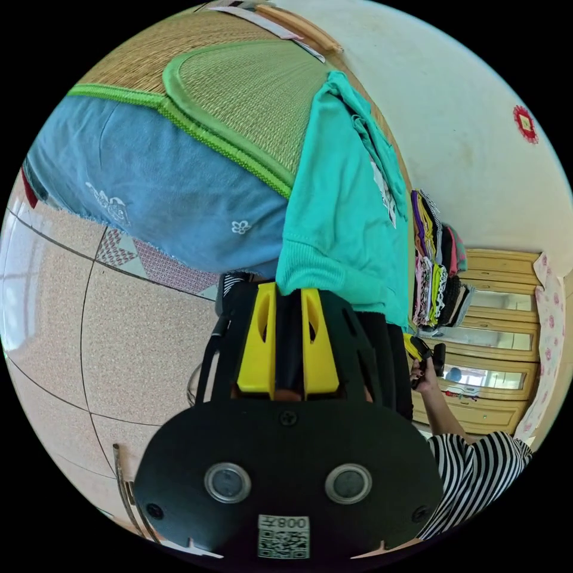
**Question:** How far back from the lens is point [187, 171], in cm? Number only.
**Answer:** 14.7

**Question:** Kindly provide the distance between point [187, 171] and point [261, 169]. [cm] Number only.
**Answer:** 9.2

**Question:** What's the depth to point [261, 169], in cm? Number only.
**Answer:** 16.4

**Question:** Could you figure out which of point [424, 208] and point [185, 228] is farther away?
**Answer:** point [424, 208]

**Question:** How far into the scene is point [252, 215], counting from the camera, in cm? Number only.
**Answer:** 22.5

**Question:** Please report the distance between the lens and point [171, 413]. [cm] Number only.
**Answer:** 71.1

**Question:** Estimate the camera's range to point [175, 243]. [cm] Number only.
**Answer:** 33.1

